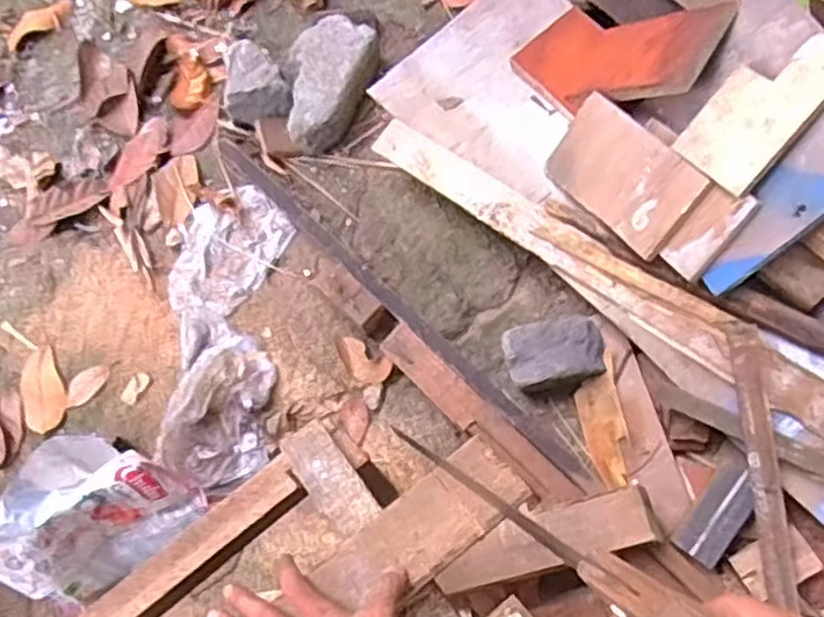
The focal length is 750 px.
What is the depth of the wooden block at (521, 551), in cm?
82.6
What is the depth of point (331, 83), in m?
0.99
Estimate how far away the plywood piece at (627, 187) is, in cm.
87.0
